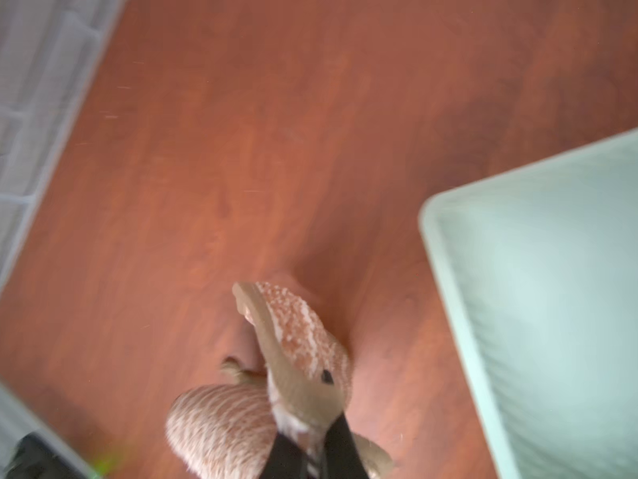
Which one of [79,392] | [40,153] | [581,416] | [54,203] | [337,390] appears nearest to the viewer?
[337,390]

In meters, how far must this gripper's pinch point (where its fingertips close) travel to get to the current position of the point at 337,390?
0.02

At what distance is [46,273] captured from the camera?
0.37 m

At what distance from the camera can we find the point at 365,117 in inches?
11.51

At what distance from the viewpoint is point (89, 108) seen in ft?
1.24

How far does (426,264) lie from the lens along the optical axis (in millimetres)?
264

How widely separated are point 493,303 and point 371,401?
145 millimetres

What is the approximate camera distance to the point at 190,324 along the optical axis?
31.4 centimetres

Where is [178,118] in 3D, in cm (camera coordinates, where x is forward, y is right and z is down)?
(34.4, -18.0, -14.4)

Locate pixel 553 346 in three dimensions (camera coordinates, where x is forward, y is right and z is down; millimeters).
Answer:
(234, 205, 87)

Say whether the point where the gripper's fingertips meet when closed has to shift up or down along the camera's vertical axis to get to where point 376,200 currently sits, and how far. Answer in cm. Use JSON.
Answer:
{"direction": "up", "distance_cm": 8.8}

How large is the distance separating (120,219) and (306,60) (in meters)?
0.30

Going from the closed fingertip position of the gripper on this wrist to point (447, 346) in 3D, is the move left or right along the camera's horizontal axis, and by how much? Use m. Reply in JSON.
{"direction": "right", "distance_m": 0.121}

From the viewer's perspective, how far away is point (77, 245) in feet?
1.19

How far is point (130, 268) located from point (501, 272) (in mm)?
416

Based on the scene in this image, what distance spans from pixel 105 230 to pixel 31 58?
0.819 ft

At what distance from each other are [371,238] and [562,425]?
0.22m

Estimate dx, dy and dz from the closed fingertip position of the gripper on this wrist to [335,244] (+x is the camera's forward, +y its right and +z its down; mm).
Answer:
(190, 16, -45)

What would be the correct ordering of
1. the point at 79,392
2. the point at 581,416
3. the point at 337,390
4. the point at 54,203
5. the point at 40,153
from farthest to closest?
the point at 40,153 > the point at 54,203 > the point at 79,392 > the point at 581,416 > the point at 337,390

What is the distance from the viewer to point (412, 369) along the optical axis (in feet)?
0.85

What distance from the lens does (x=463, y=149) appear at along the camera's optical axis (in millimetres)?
267

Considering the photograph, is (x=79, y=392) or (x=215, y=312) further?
(x=79, y=392)

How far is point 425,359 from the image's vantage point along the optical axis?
0.844 feet

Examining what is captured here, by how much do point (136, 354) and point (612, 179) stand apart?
1.710 feet

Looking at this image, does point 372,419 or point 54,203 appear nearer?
point 372,419

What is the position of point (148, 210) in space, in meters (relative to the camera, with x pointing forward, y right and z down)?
(0.341, -0.217, -0.034)

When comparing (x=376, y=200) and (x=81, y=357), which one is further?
(x=81, y=357)
